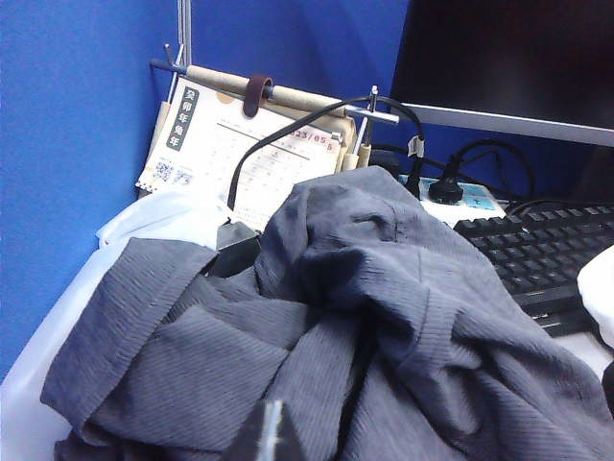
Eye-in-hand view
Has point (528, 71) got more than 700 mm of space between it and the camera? no
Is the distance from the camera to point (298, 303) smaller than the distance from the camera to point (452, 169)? yes
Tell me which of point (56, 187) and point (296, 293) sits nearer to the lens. point (296, 293)
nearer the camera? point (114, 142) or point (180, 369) point (180, 369)
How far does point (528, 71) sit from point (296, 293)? 323 mm
